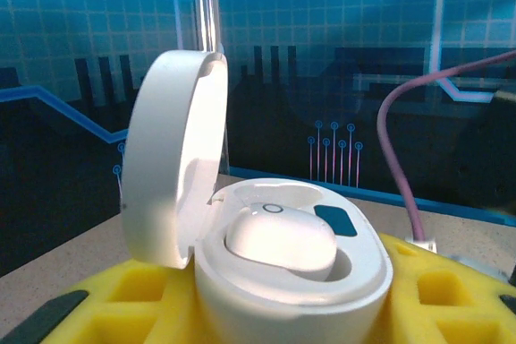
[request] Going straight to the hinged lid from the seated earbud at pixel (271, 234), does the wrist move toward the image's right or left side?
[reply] Left
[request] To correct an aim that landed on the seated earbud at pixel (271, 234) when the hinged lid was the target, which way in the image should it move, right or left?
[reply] Left
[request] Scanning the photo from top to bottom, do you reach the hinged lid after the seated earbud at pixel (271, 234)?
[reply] No
